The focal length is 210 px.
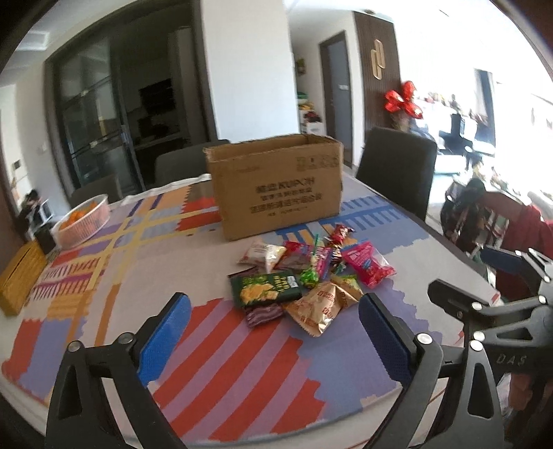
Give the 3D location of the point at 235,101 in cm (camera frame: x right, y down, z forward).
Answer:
(-26.8, -93.8, 125.9)

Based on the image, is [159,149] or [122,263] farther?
[159,149]

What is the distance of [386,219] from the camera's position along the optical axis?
39.7 cm

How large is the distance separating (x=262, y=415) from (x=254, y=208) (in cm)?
30.5

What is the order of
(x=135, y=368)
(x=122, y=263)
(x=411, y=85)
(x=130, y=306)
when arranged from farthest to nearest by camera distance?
(x=411, y=85) > (x=122, y=263) > (x=130, y=306) > (x=135, y=368)

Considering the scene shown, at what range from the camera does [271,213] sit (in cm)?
37.5

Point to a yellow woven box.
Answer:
[21,276]

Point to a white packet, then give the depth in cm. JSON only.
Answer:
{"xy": [263, 254], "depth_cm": 31.0}

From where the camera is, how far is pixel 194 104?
1328mm

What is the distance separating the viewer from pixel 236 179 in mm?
323

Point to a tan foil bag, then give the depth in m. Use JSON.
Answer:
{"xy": [320, 306], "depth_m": 0.214}

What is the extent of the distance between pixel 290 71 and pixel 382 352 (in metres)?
1.68

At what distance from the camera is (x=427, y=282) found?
250mm

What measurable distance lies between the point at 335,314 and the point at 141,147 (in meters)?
3.80

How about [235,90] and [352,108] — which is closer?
[235,90]

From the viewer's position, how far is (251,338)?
0.739ft

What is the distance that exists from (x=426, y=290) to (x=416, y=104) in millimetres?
3193

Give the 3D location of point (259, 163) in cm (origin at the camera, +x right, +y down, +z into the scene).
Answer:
(-2.2, -11.2, 31.8)

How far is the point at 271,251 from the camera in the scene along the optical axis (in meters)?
0.32

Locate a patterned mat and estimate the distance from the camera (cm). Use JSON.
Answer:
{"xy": [221, 349], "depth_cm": 21.4}

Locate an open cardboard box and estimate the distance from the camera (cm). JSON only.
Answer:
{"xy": [277, 187], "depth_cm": 34.9}

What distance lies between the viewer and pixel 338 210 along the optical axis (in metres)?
0.41

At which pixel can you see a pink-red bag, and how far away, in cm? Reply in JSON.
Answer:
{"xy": [368, 264], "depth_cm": 26.6}
